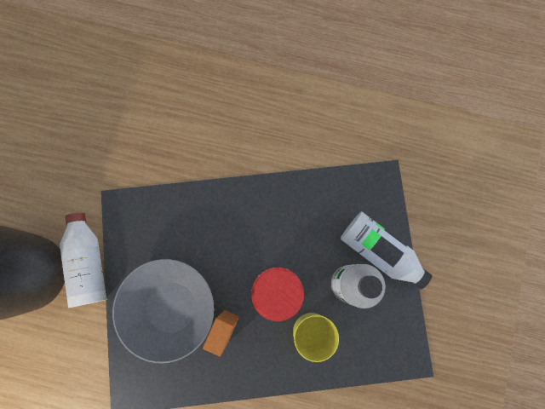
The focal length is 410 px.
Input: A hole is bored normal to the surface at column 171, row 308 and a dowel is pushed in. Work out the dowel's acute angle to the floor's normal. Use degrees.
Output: 0°
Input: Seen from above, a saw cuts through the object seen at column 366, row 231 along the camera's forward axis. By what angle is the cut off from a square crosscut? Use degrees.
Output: 38°
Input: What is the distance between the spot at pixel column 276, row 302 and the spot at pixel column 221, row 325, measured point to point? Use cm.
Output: 8.1 centimeters
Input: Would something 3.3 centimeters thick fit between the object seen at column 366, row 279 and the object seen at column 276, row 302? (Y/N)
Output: Y
